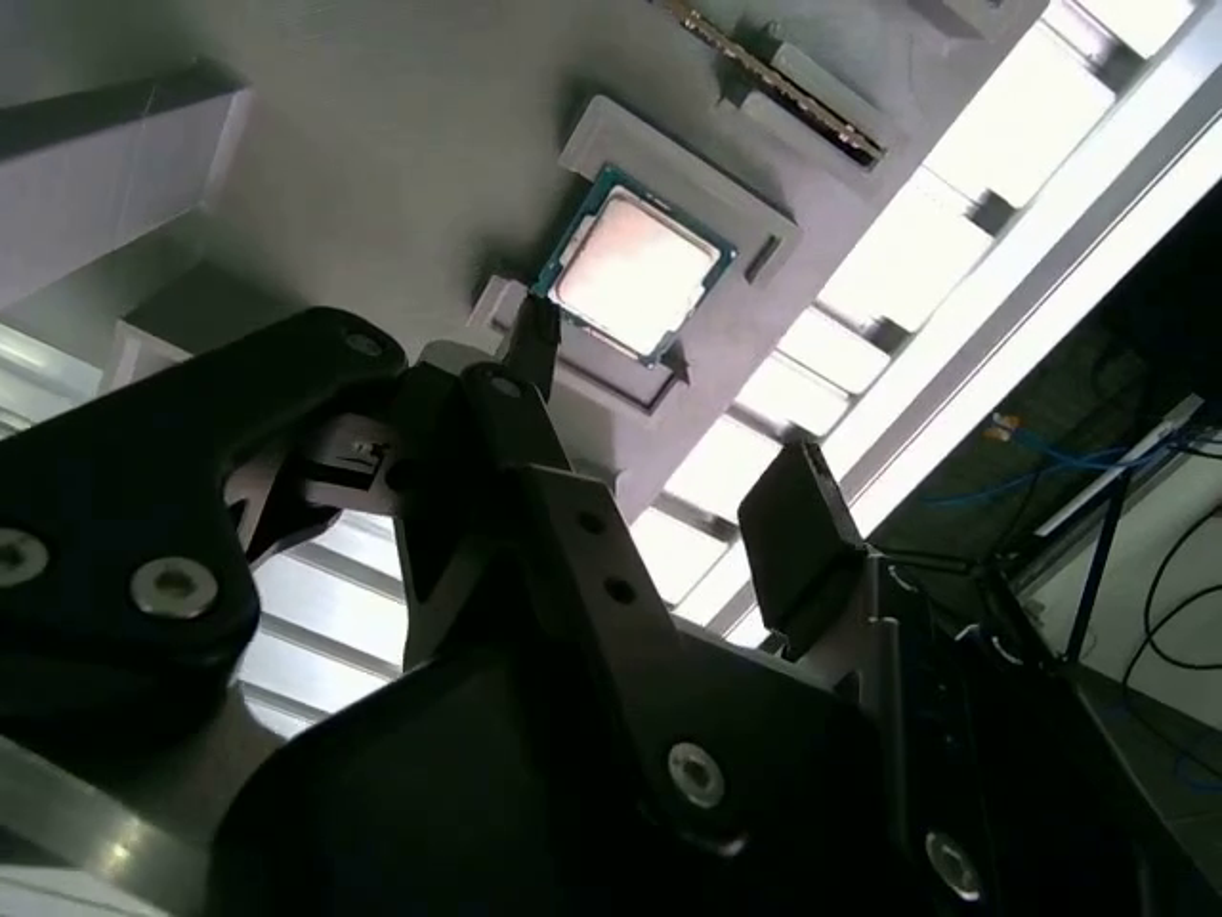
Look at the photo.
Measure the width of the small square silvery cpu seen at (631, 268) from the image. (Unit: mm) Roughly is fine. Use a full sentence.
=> To fit around the small square silvery cpu seen at (631, 268), the fingers should spread 36 millimeters.
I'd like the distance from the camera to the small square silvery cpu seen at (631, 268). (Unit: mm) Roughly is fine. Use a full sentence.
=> In camera coordinates, the small square silvery cpu seen at (631, 268) has a depth of 180 millimeters.
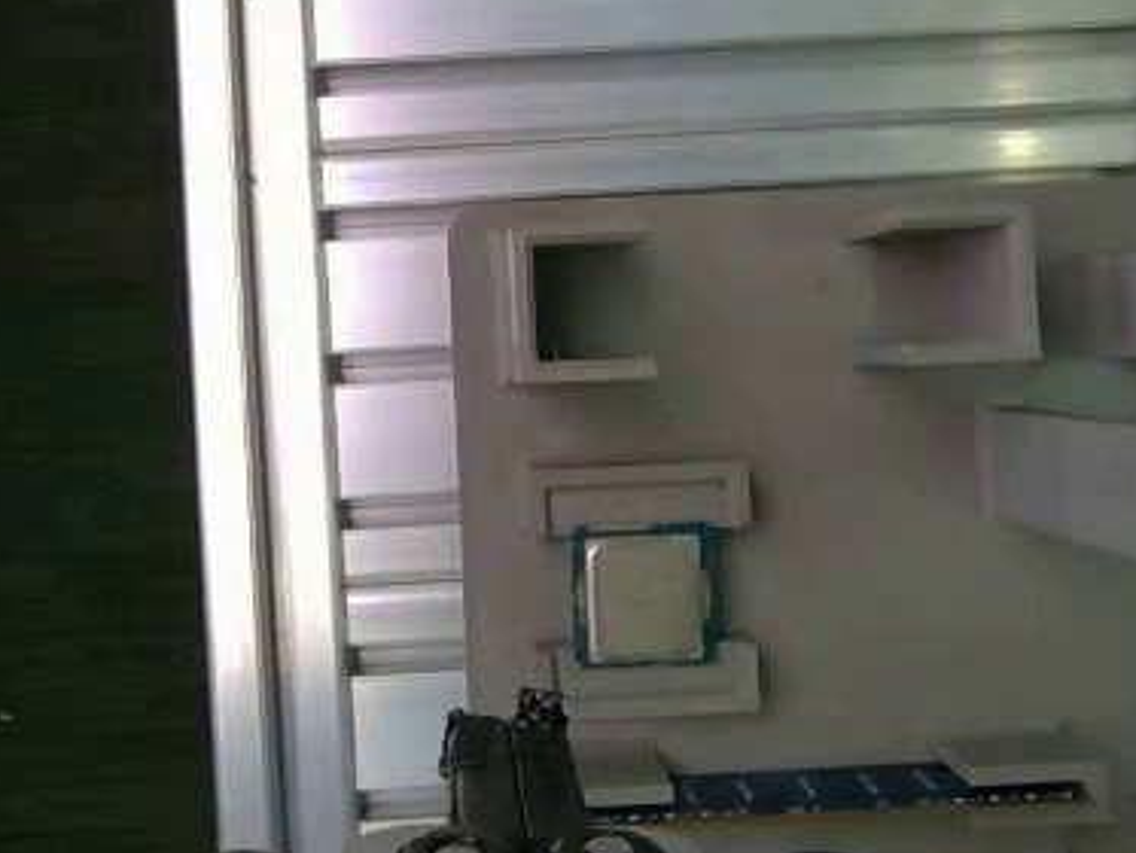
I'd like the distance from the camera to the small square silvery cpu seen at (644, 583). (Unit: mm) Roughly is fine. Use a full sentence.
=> In camera coordinates, the small square silvery cpu seen at (644, 583) has a depth of 311 millimeters.
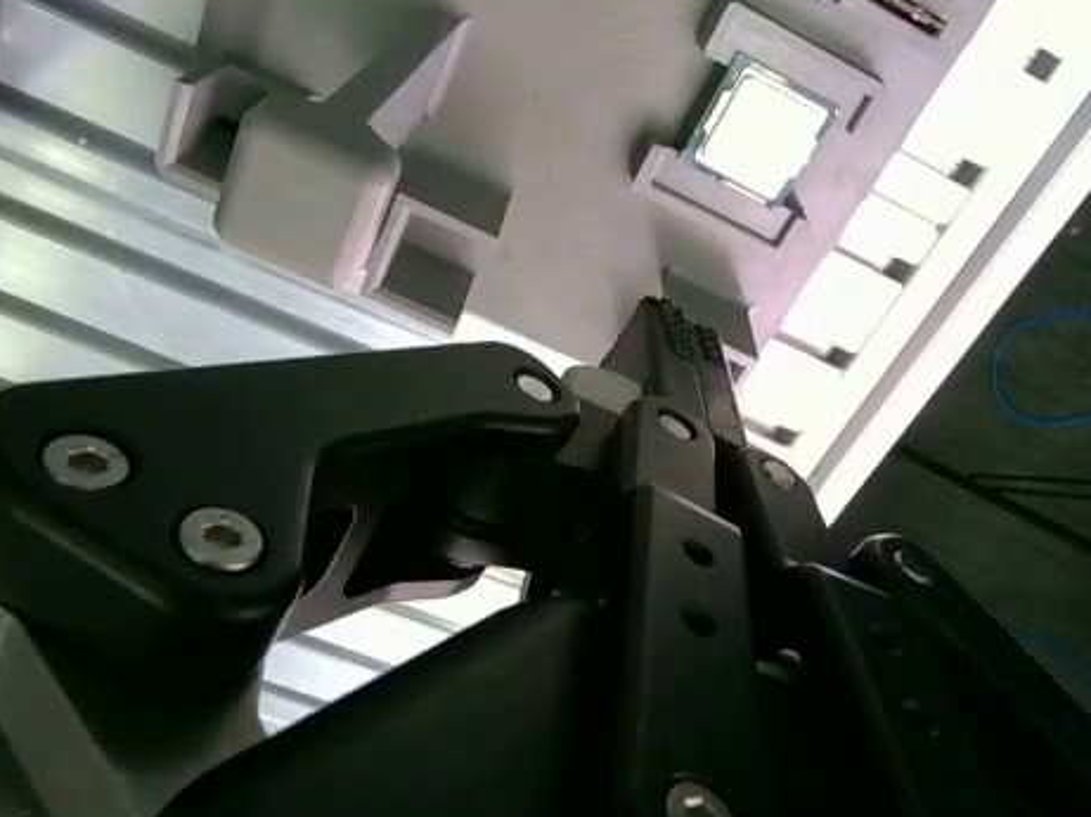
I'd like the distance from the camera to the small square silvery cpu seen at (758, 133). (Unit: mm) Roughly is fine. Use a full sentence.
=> In camera coordinates, the small square silvery cpu seen at (758, 133) has a depth of 294 millimeters.
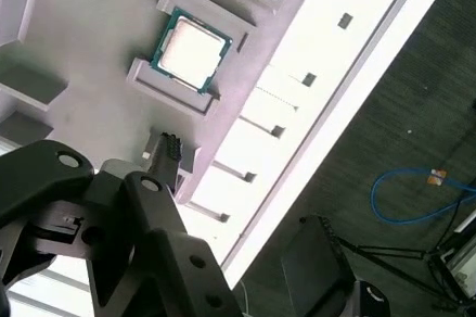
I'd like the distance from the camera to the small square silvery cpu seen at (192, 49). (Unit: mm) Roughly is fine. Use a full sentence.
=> In camera coordinates, the small square silvery cpu seen at (192, 49) has a depth of 253 millimeters.
